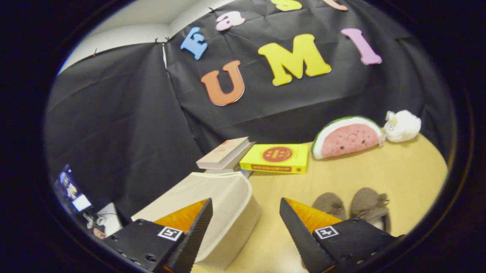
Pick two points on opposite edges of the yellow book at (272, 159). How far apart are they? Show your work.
True size ≈ 25.7 cm
Opposite edges: (241, 159), (307, 159)
Size in pixels = 307 - 241 = 66 px
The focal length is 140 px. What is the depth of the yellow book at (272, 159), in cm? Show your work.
Depth = focal length * true size / size in pixels = 140 * 25.7 / 66 = 54.5 cm
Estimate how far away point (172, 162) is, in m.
0.981
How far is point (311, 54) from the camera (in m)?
0.601
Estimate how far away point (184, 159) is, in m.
1.055
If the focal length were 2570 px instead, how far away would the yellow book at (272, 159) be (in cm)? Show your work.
Depth = focal length * true size / size in pixels = 2570 * 25.7 / 66 = 1000.7 cm
